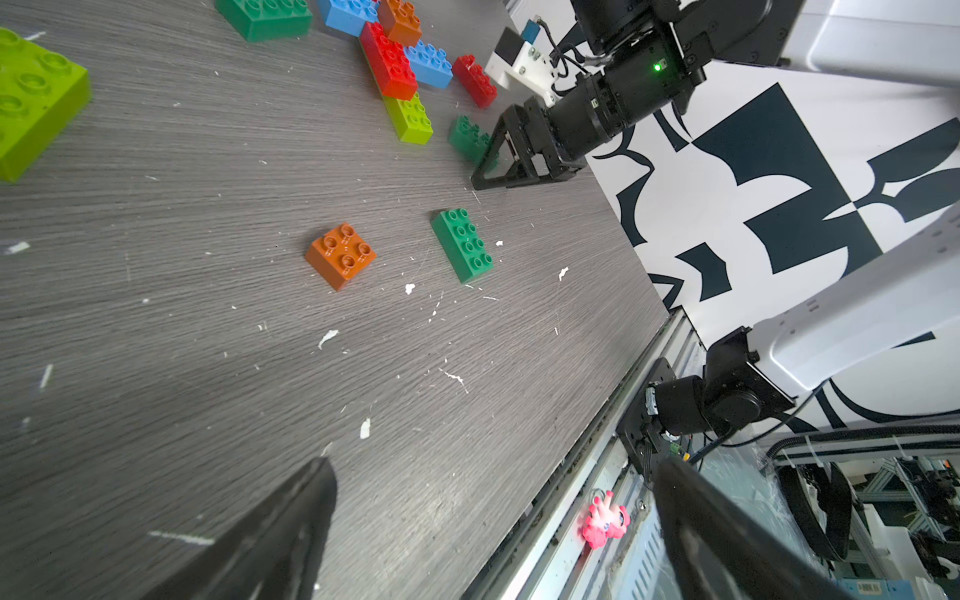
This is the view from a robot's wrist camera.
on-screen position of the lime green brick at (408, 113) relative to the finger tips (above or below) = Above.
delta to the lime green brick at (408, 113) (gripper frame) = Left 3.2 inches, up 3.2 inches, forward 12.3 inches.
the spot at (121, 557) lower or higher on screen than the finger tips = Lower.
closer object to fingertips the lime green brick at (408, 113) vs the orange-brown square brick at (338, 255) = The orange-brown square brick.
